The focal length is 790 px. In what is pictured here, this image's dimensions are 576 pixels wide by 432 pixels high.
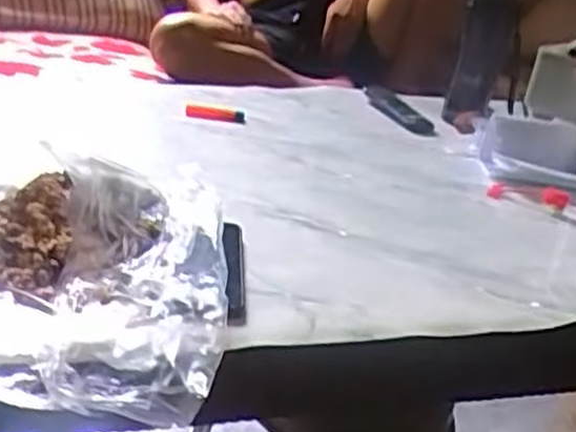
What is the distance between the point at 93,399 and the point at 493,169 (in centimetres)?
77.9

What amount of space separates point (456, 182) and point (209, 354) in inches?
23.82

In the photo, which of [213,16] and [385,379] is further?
[213,16]

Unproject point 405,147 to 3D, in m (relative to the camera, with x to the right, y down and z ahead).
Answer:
(0.163, -0.095, 1.133)

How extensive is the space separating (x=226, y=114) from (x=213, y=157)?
192 millimetres

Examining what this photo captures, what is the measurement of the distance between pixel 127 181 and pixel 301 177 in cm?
30.7

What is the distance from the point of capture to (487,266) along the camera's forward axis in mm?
813

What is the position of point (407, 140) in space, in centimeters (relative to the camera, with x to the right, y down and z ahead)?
(17.1, -10.9, 116.9)

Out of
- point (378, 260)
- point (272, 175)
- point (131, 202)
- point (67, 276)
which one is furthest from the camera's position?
point (272, 175)

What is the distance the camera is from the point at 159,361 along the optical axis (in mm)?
553

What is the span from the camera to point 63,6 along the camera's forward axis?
1.999 meters

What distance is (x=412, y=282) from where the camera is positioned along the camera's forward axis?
773mm

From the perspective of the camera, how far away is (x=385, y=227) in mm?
871

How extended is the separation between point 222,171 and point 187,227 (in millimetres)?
285

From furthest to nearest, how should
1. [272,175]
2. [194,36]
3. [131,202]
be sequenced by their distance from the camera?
[194,36]
[272,175]
[131,202]

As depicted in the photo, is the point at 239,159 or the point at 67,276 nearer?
the point at 67,276

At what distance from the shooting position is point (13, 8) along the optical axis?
185.8 cm

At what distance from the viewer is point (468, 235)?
0.896 metres

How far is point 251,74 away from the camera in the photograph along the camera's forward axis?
1.596 metres

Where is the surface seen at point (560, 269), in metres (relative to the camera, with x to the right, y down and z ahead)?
(0.296, 0.059, 0.897)

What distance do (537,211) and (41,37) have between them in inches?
50.41

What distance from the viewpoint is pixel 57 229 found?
67.3 cm

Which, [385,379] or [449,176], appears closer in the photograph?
[385,379]
